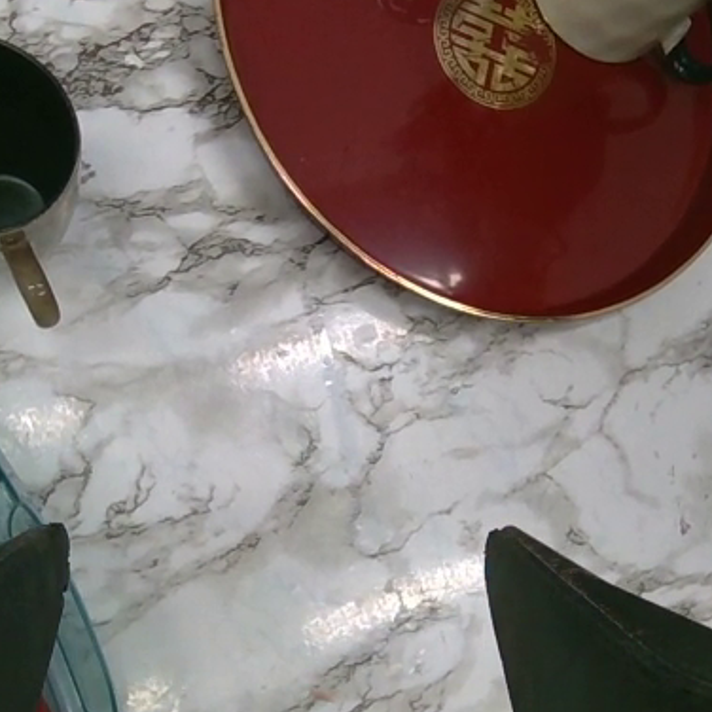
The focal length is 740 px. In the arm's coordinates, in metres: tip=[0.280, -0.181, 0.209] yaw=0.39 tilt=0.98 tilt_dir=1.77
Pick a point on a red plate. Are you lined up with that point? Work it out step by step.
Red plate: pixel (517, 177)
Going straight down, the gripper lands at: (179, 525)
Gap right in the picture ~ 0.171 m
Gap up in the picture ~ 0.176 m
Picture right, in the arm's axes = (cos(yaw), sin(yaw)) = (cos(0.39), sin(0.39)) = (0.925, 0.380)
Picture up, in the arm's axes = (-sin(yaw), cos(yaw)) = (-0.380, 0.925)
Move = gap right * picture right + gap up * picture up = 0.171 * (0.925, 0.380) + 0.176 * (-0.380, 0.925) = (0.091, 0.228) m
New position = tip + move = (0.280, -0.181) + (0.091, 0.228) = (0.371, 0.047) m
Length of the move = sqrt(0.091**2 + 0.228**2) = 0.245 m
Lined up (within 0.02 m)? 0.245 >= 0.02, so no
